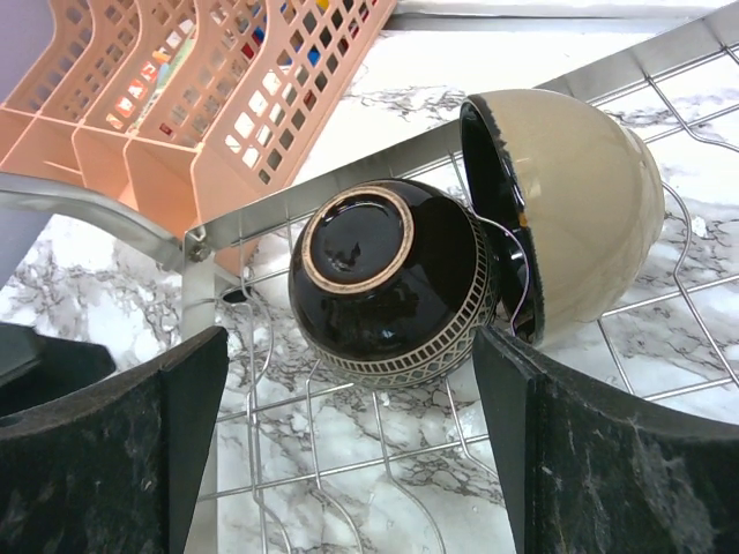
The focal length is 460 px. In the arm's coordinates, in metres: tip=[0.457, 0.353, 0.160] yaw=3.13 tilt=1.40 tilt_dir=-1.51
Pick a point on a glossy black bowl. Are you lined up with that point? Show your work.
Glossy black bowl: at (394, 276)
Going straight down, the gripper lands at: (447, 417)
Offset right in the image ≈ 0.007 m (measured in the arm's xy plane; from this camera angle, the point appears left of the landing spot)
Offset up in the image ≈ 0.035 m
Image right, in the arm's axes = (cos(yaw), sin(yaw)) = (cos(3.13), sin(3.13)) = (-1.000, 0.012)
Image up, in the arm's axes = (-sin(yaw), cos(yaw)) = (-0.012, -1.000)
Move = offset right × image right + offset up × image up = 0.007 × (-1.000, 0.012) + 0.035 × (-0.012, -1.000) = (-0.007, -0.035) m
New position = tip + move = (0.457, 0.353) + (-0.007, -0.035) = (0.450, 0.318) m
Distance to move = √((-0.007)² + (-0.035)²) = 0.036 m
Lined up (within 0.02 m)? 0.036 ≥ 0.02, so no
